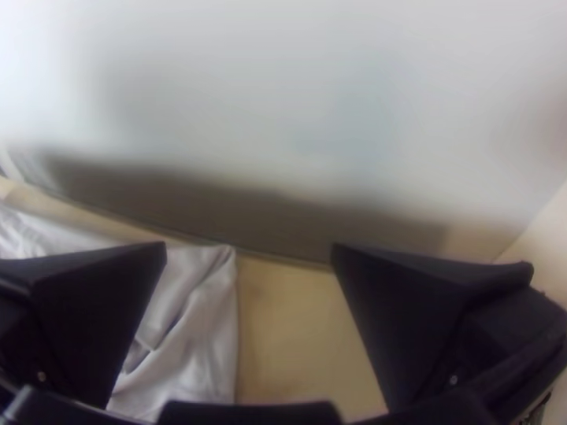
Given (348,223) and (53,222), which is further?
(348,223)

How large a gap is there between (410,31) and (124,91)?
0.467 m

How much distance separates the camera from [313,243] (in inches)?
25.50

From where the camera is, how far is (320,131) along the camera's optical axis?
0.393 m

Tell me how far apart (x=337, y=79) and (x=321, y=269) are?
238 millimetres

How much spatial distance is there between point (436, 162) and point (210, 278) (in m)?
0.376

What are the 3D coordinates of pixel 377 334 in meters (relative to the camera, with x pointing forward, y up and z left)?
(0.080, -0.041, -0.032)

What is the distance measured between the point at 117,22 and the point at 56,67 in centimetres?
23.5

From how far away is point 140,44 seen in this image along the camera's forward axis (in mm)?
308

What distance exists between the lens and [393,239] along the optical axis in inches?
22.68

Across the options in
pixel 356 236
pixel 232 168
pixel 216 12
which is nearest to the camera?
pixel 216 12

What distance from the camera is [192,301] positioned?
0.904ft

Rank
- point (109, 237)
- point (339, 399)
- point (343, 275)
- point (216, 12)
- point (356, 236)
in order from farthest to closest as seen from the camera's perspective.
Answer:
1. point (356, 236)
2. point (109, 237)
3. point (216, 12)
4. point (339, 399)
5. point (343, 275)

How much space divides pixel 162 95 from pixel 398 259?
441 mm

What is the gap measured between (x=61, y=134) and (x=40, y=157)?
0.274 meters

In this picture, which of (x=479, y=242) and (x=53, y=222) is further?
(x=479, y=242)

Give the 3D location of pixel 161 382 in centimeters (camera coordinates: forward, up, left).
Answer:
(21.8, -18.1, 11.6)

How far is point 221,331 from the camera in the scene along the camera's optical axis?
0.259m

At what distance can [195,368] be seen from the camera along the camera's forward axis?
23.2 cm

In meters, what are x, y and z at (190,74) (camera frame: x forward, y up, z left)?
(0.346, 0.204, 0.136)

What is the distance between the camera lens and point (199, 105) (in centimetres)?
39.2

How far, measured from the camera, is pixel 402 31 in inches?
9.49
